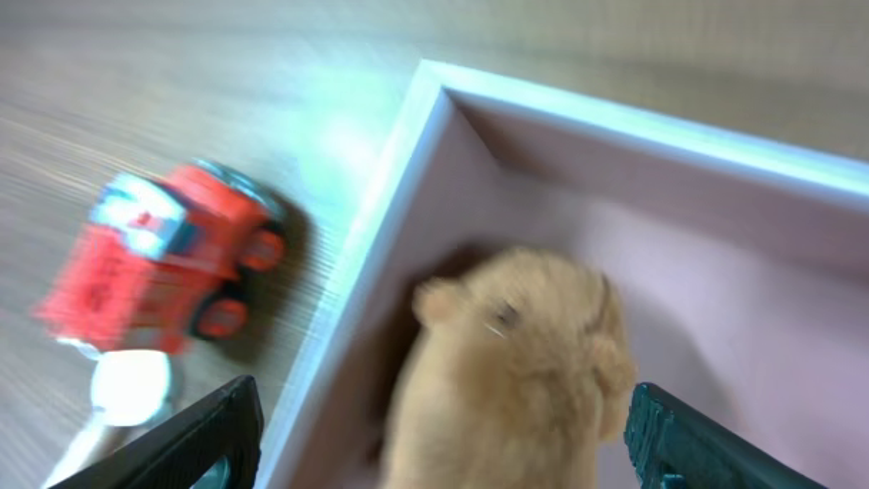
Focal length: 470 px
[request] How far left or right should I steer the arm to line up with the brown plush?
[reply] Right 1.8 centimeters.
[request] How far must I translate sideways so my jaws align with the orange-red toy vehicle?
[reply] Left 12.7 centimeters.
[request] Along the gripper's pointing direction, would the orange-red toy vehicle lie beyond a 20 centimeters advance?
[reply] No.
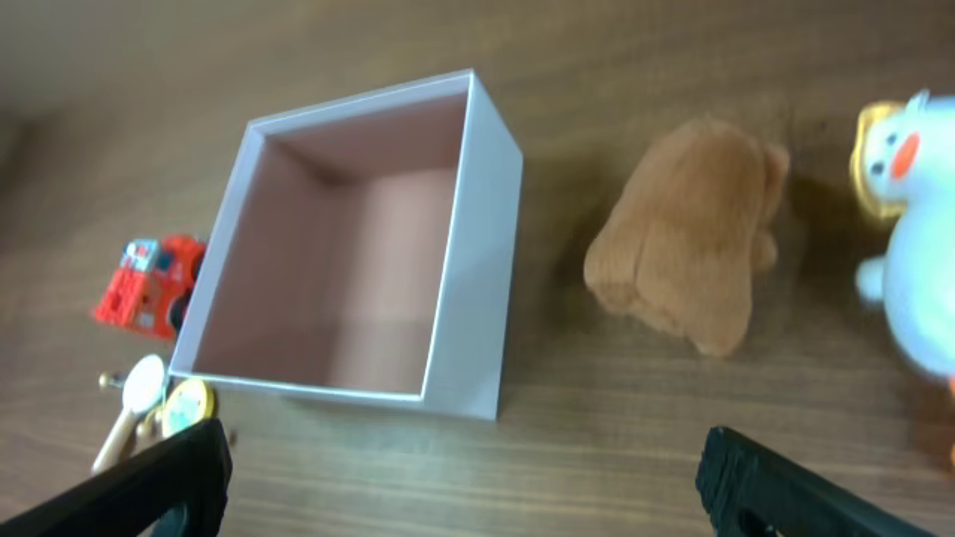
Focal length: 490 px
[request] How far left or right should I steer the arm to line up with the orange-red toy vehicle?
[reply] Left 27.4 centimeters.
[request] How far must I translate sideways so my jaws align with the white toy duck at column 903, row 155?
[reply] Right 19.5 centimeters.
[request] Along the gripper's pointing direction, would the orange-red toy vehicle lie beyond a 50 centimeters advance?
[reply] No.
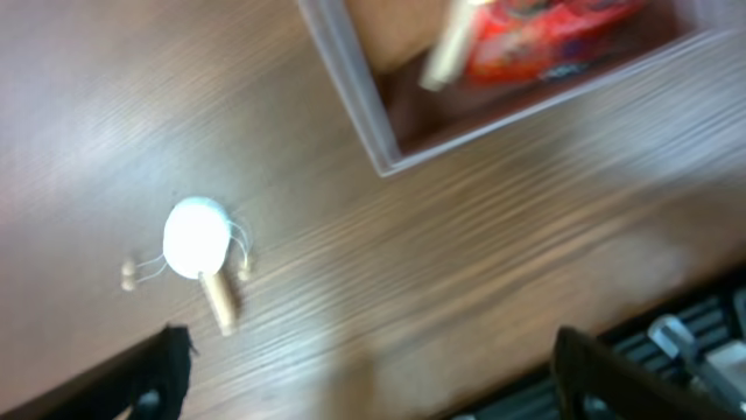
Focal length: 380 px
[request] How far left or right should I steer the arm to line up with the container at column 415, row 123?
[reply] Right 3.2 centimeters.
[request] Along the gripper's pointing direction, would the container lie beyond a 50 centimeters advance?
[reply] No.
